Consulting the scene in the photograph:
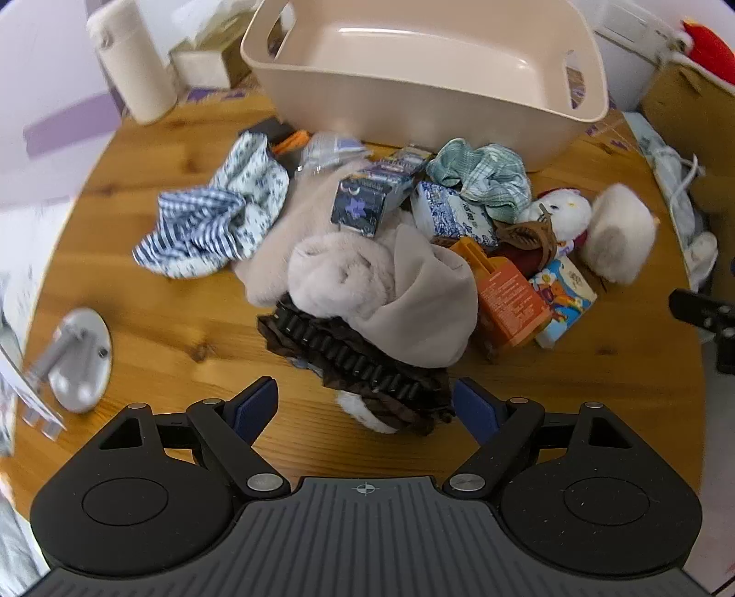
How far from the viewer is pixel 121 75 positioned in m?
0.27

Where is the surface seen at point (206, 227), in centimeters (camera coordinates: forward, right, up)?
(22.0, -11.0, 5.2)

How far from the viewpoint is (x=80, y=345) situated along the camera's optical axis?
23.5cm

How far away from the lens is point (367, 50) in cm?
32.8

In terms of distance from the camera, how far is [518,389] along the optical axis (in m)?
0.23

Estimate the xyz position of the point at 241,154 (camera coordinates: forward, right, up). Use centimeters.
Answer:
(22.3, -8.8, 10.8)

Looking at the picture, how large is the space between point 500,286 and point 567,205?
10.3 centimetres

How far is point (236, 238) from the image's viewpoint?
0.22 m

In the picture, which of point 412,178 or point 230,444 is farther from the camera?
point 412,178

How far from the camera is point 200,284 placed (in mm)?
265

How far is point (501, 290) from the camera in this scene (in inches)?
7.99

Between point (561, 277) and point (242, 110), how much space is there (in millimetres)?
375

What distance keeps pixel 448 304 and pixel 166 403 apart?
0.22 m

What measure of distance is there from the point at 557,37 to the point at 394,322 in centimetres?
37.1

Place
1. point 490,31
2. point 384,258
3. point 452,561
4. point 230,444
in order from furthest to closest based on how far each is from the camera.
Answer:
1. point 490,31
2. point 384,258
3. point 230,444
4. point 452,561

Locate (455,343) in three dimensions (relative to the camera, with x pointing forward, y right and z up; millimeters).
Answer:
(184, 51, -23)

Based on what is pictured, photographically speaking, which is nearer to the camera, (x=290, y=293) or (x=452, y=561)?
(x=452, y=561)

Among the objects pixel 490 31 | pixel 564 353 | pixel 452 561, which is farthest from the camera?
pixel 490 31

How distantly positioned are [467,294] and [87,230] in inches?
15.48

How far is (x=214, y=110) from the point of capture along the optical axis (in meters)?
0.34

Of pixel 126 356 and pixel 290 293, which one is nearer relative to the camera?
pixel 290 293

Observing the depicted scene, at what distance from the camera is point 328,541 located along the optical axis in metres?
0.05

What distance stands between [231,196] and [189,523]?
8.47 inches
